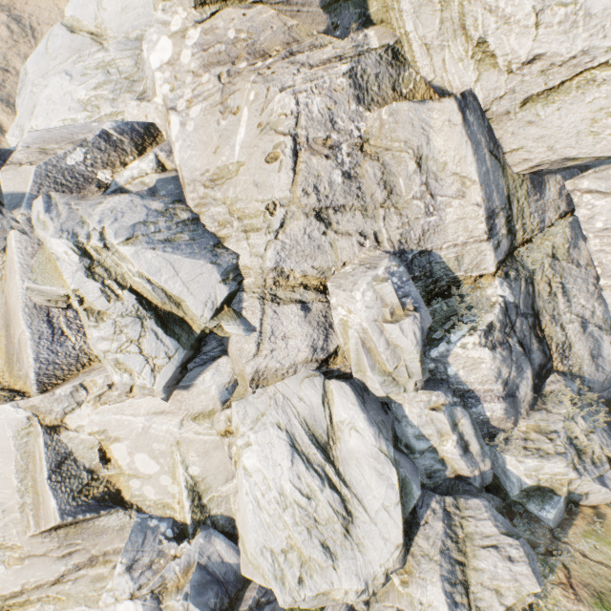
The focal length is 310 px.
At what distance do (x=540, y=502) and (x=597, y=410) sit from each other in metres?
4.21

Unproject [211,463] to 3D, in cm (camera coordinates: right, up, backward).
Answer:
(-296, -497, -962)

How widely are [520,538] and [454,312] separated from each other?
20.3ft

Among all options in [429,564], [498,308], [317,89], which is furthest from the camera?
[498,308]

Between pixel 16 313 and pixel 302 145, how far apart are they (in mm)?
9955

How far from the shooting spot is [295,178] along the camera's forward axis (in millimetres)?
9000

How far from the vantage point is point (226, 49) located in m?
9.60

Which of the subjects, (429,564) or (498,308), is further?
(498,308)

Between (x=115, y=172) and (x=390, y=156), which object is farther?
(x=115, y=172)

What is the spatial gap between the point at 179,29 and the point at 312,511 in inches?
598

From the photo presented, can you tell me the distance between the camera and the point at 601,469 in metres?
9.52

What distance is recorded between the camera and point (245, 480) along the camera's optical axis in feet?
28.6

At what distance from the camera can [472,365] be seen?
969 centimetres

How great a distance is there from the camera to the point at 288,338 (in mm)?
9250

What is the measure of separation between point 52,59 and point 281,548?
909 inches

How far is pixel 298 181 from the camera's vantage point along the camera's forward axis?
29.6ft

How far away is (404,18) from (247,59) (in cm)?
470

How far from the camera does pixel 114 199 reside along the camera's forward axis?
923cm

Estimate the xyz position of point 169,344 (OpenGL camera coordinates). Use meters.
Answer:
(-3.88, -1.10, -8.72)

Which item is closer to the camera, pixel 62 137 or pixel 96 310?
pixel 96 310

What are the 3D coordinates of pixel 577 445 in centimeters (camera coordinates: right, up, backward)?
(863, -444, -970)

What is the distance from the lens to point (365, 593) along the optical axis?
839cm

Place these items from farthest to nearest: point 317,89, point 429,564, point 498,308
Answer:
point 498,308 > point 317,89 > point 429,564
